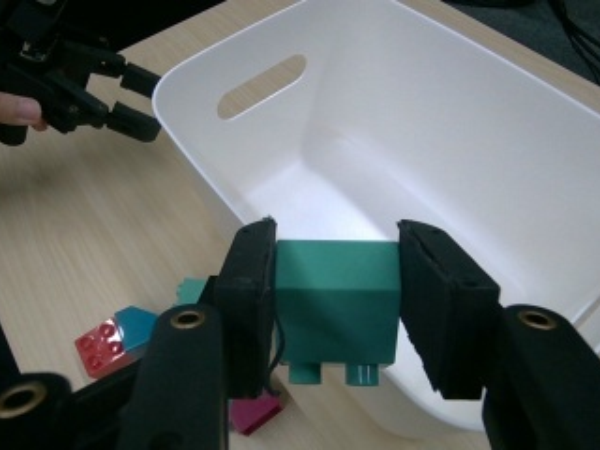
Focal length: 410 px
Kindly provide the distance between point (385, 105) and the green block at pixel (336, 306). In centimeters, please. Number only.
27.8

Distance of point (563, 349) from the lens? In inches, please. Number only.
2.4

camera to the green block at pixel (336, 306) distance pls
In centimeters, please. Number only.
9.3

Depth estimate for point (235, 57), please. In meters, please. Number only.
0.274

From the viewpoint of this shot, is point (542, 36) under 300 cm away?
Yes.

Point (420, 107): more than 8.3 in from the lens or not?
Yes.

